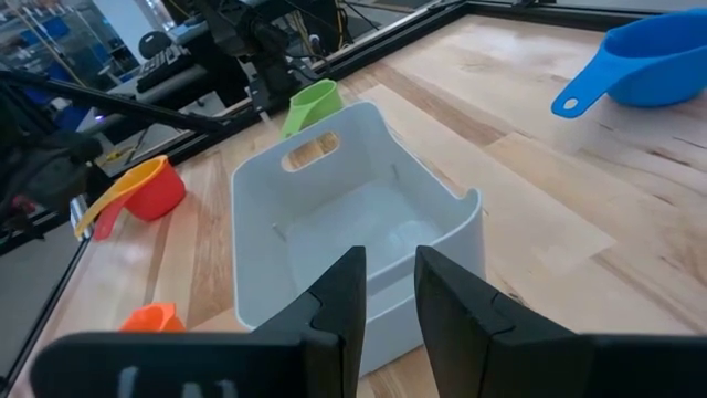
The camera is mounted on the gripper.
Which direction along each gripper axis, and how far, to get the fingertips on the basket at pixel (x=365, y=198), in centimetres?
left: 0.7 cm / down: 6.3 cm / forward: 23.1 cm
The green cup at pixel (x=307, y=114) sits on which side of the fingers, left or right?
left
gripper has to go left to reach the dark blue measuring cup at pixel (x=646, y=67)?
no
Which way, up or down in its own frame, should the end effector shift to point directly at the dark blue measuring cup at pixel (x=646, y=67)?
up
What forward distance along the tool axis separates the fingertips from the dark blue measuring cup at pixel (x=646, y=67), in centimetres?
~18.8 cm
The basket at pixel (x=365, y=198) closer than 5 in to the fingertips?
no
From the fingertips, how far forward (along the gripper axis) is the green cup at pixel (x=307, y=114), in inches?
~15.7 in
